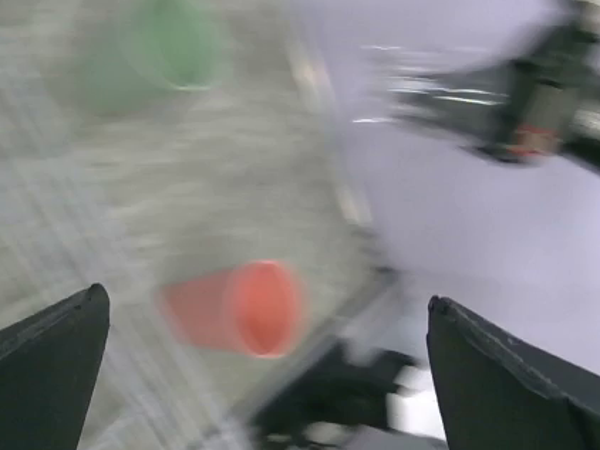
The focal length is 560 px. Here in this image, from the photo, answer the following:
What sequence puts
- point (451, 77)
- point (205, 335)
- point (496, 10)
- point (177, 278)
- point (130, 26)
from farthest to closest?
point (496, 10)
point (177, 278)
point (205, 335)
point (130, 26)
point (451, 77)

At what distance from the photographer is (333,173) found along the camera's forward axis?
799 mm

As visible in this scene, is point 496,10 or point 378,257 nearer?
point 496,10

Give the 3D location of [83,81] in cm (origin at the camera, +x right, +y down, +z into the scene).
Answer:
(-20.3, -13.4, 51.8)

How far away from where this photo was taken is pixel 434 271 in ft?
2.911

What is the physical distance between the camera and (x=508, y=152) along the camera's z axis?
0.378m

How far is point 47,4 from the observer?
501 mm

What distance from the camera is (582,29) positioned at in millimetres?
361

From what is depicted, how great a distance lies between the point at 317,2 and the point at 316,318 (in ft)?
1.534

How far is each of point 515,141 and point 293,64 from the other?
1.493 feet

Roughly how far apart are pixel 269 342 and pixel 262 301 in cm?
5.3

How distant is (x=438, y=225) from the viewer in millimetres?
853

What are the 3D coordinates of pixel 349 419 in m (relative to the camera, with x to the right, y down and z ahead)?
(0.056, 0.221, 0.627)

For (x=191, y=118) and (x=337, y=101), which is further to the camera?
(x=337, y=101)

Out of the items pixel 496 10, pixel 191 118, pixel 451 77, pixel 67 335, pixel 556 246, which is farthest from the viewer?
pixel 556 246

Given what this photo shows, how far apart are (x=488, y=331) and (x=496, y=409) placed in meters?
0.018

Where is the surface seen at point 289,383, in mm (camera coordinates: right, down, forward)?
(-13, 194, 672)

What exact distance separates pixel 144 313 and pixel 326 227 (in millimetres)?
312

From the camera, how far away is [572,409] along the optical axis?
7.6 centimetres

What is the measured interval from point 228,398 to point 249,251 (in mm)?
167

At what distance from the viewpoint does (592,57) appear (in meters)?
0.359

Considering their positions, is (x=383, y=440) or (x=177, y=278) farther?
(x=383, y=440)

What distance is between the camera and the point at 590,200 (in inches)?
28.12
